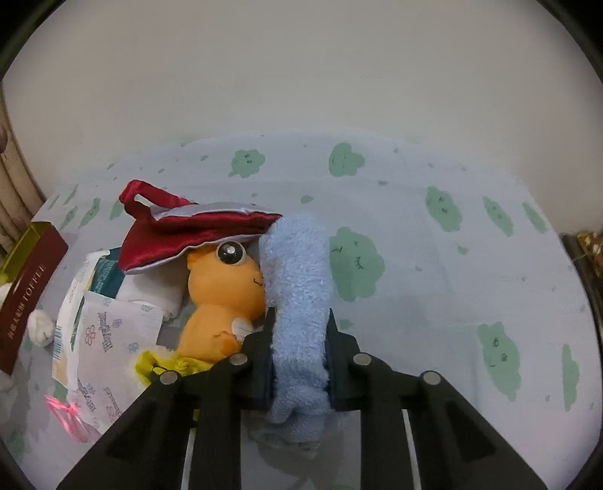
* **the spot at (174, 322) vs the spot at (213, 102) closest:** the spot at (174, 322)
* **viewer distance to the spot at (278, 128):** 30.9 centimeters
* **point-to-point distance the spot at (213, 102)–the spot at (213, 209):** 26.6 centimeters
* **farther from camera (the spot at (149, 143) vs the spot at (322, 376)):** the spot at (149, 143)
* **sensor-to-spot at (125, 252) distance:** 11.8 centimeters
